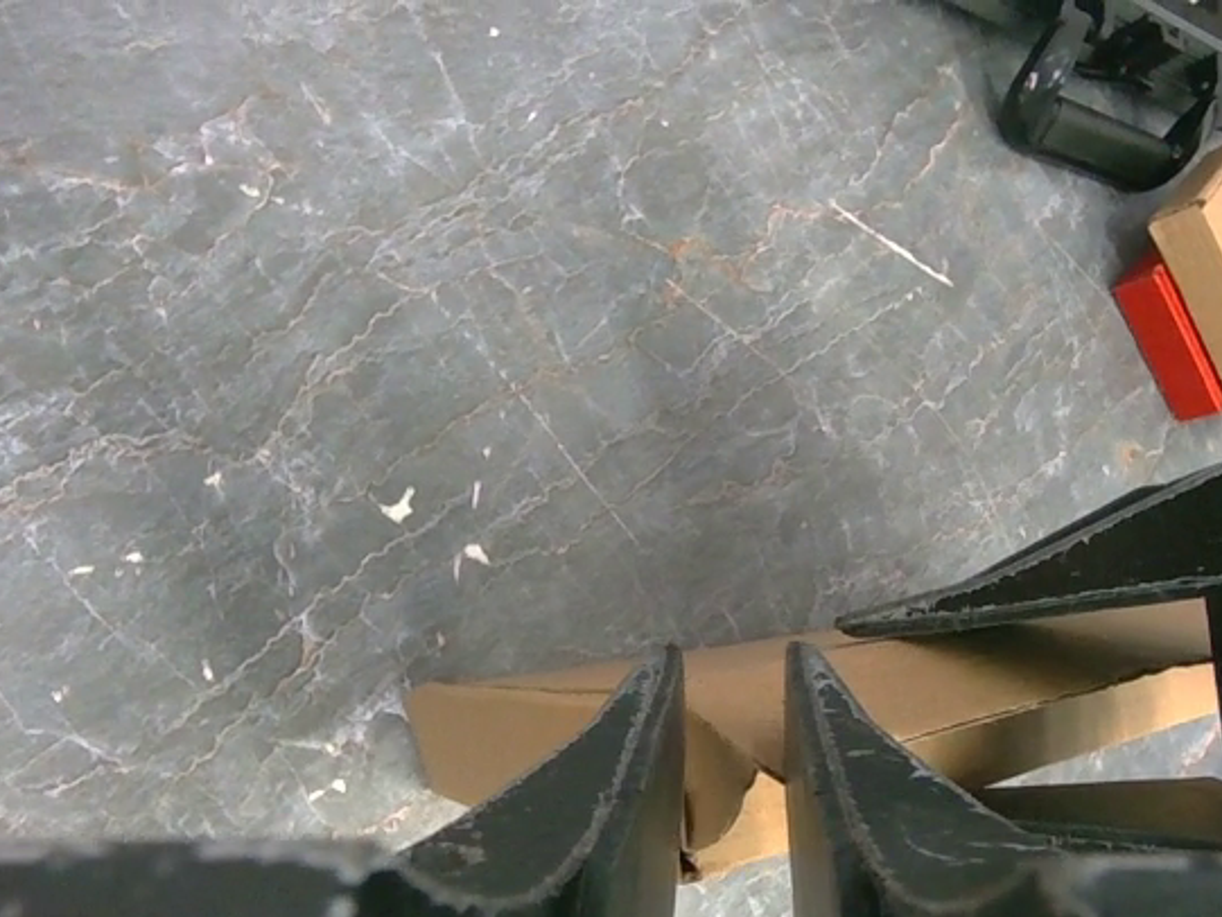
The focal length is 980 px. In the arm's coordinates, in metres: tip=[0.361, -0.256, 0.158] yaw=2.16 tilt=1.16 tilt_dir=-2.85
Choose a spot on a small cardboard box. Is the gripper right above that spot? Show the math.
Small cardboard box: pixel (1010, 699)
Where the gripper would land: (524, 687)
Gap right in the image ≈ 0.070 m
Gap up in the image ≈ -0.003 m
Image right, in the arm's axes = (cos(yaw), sin(yaw)) = (cos(2.16), sin(2.16)) = (-0.556, 0.831)
Image up, in the arm's axes = (-sin(yaw), cos(yaw)) = (-0.831, -0.556)
Move = gap right · image right + gap up · image up = 0.070 · (-0.556, 0.831) + (-0.003) · (-0.831, -0.556) = (-0.036, 0.060) m
Goal = tip + move = (0.361, -0.256) + (-0.036, 0.060) = (0.325, -0.196) m
Length of the move = √((-0.036)² + 0.060²) = 0.070 m
Lined up (within 0.02 m)? 0.070 ≥ 0.02, so no
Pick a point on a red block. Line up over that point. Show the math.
Red block: pixel (1148, 303)
Where the gripper would land: (524, 687)
Gap right in the image ≈ 0.331 m
Gap up in the image ≈ 0.194 m
Image right, in the arm's axes = (cos(yaw), sin(yaw)) = (cos(2.16), sin(2.16)) = (-0.556, 0.831)
Image up, in the arm's axes = (-sin(yaw), cos(yaw)) = (-0.831, -0.556)
Move = gap right · image right + gap up · image up = 0.331 · (-0.556, 0.831) + 0.194 · (-0.831, -0.556) = (-0.345, 0.167) m
Goal = tip + move = (0.361, -0.256) + (-0.345, 0.167) = (0.016, -0.089) m
Length of the move = √((-0.345)² + 0.167²) = 0.383 m
Lined up before moving (within 0.02 m)? 0.383 ≥ 0.02, so no
